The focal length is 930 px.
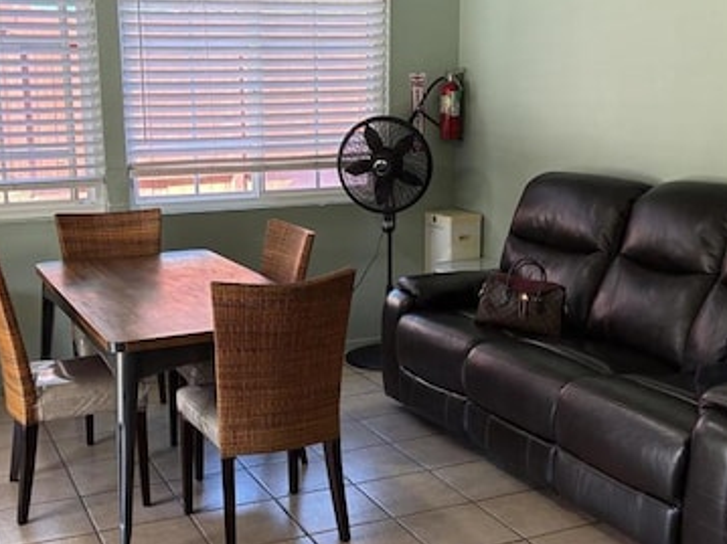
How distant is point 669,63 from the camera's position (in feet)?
13.2

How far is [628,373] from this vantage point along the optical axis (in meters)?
3.32

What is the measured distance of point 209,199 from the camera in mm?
4932

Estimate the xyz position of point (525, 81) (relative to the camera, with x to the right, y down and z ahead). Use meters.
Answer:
(0.82, -0.97, 4.88)

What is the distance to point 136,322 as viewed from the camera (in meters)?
2.99

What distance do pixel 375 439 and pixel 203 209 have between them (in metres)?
1.66

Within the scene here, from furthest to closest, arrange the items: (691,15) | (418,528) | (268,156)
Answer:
(268,156)
(691,15)
(418,528)

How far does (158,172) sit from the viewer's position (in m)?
4.77

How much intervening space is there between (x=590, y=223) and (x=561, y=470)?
4.11 feet

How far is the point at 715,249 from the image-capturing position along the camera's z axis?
11.4 ft

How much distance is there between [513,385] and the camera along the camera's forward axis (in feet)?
11.0

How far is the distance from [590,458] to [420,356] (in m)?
1.05

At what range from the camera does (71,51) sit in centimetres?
450

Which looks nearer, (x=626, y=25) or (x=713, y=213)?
(x=713, y=213)

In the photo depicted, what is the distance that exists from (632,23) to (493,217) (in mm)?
1376

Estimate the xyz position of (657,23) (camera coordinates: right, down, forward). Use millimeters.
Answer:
(1228, -1044, 4056)

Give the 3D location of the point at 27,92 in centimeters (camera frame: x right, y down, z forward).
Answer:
(-162, -87, 444)

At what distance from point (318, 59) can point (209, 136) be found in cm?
74

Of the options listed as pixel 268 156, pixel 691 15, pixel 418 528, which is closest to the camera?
pixel 418 528

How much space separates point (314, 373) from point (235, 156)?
91.6 inches

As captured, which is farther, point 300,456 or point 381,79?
point 381,79

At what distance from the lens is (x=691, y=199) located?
3630 mm
